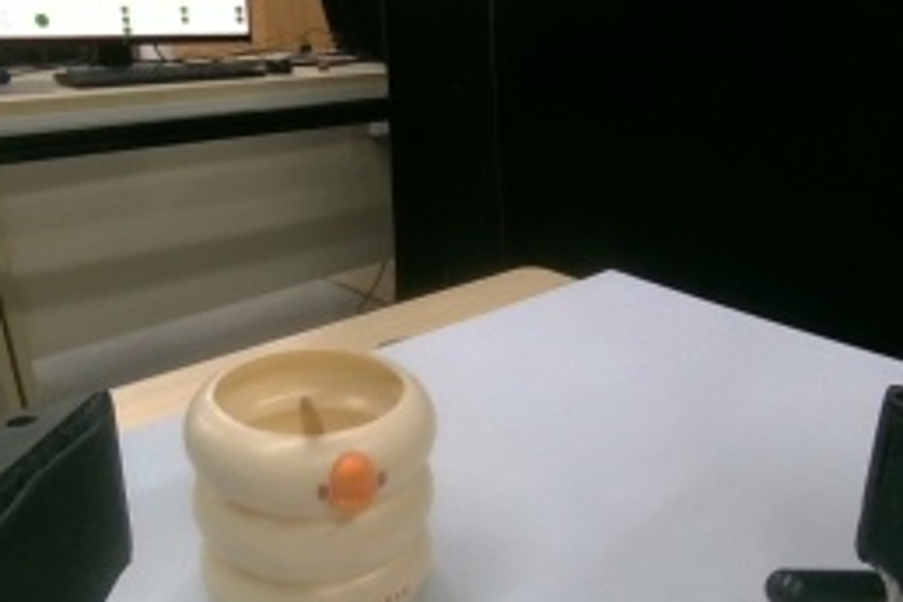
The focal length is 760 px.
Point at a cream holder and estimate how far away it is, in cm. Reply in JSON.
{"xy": [309, 425], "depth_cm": 27.3}
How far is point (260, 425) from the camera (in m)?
0.344
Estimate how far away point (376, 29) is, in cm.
201.3
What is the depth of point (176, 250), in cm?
161.8
